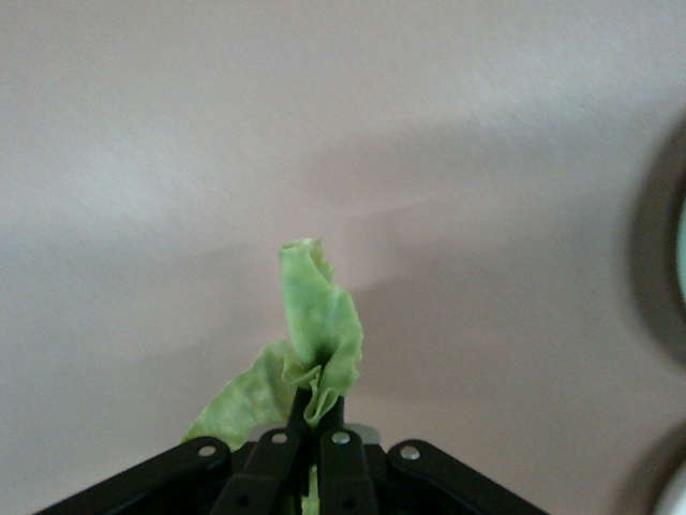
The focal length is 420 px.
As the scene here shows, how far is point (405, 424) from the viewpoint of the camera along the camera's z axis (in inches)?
10.03

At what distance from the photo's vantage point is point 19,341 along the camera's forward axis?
9.21 inches

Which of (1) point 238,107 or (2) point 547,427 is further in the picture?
(2) point 547,427

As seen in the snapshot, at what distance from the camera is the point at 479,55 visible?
0.211m

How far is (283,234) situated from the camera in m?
0.227

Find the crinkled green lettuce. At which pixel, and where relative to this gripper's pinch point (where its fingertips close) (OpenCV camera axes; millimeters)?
(317, 311), offset (0, -45, -17)

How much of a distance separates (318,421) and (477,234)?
0.144 m

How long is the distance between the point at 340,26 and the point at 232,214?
4.34 inches

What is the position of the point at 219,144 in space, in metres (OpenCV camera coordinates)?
(-0.066, -0.061, 0.216)

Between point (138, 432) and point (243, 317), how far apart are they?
0.099 metres

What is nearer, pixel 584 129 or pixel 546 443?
pixel 584 129

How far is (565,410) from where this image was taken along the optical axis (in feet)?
0.842

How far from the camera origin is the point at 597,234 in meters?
0.234

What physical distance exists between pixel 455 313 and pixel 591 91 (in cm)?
13.9

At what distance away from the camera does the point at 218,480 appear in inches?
4.21

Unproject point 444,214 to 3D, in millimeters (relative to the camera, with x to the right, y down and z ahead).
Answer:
(54, -26, 228)

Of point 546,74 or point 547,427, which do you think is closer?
point 546,74

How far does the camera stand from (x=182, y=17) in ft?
0.664
